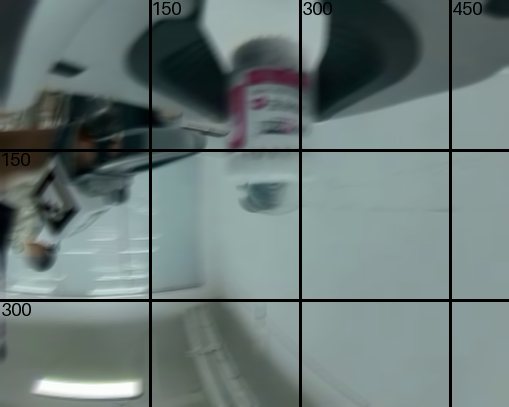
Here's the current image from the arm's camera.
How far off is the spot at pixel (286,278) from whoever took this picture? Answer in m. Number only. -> 1.18
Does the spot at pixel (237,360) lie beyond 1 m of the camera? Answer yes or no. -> yes
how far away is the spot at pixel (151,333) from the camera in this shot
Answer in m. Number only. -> 2.20
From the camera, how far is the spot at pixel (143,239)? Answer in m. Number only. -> 2.26
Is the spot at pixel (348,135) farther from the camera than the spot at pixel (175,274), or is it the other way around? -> spot at pixel (175,274)
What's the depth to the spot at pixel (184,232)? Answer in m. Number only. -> 2.50
